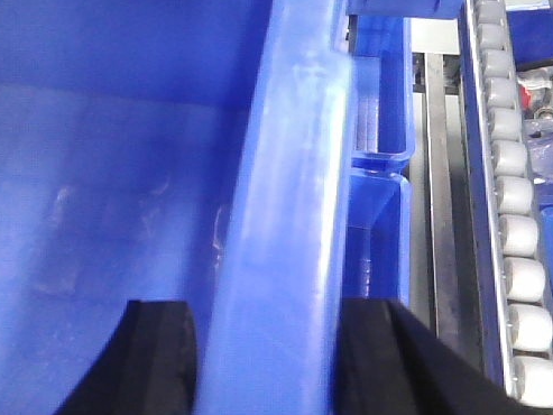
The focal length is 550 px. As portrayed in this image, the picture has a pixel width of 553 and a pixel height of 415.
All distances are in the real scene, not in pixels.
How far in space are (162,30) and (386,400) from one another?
0.221 meters

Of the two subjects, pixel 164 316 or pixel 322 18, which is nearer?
pixel 164 316

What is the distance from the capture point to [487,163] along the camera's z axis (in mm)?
479

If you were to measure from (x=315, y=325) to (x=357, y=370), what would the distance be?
0.011 metres

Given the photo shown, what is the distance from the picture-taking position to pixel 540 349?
1.256 ft

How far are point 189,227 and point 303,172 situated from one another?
0.589 ft

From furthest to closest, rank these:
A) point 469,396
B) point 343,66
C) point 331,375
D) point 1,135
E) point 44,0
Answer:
1. point 1,135
2. point 44,0
3. point 343,66
4. point 331,375
5. point 469,396

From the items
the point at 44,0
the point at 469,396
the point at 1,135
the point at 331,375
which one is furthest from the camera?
the point at 1,135

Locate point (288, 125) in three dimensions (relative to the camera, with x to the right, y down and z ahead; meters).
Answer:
(0.003, -0.018, 0.119)

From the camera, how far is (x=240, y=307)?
0.102 meters

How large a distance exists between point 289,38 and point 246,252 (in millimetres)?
56

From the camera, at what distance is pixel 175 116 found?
315mm

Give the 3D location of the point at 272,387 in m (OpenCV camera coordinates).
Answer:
(-0.001, 0.031, 0.096)

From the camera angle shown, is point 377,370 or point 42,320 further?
point 42,320

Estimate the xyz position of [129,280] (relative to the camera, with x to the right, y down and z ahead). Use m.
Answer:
(-0.072, 0.036, 0.273)

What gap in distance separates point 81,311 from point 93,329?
11 mm

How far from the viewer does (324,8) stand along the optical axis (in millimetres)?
138

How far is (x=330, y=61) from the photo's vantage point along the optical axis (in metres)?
0.128

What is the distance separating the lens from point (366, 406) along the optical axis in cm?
8.5

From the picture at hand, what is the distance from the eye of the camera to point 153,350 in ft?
0.306

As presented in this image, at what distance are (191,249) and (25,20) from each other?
0.454ft

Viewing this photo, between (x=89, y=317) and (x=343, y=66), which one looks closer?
(x=343, y=66)

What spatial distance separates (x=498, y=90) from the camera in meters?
0.523
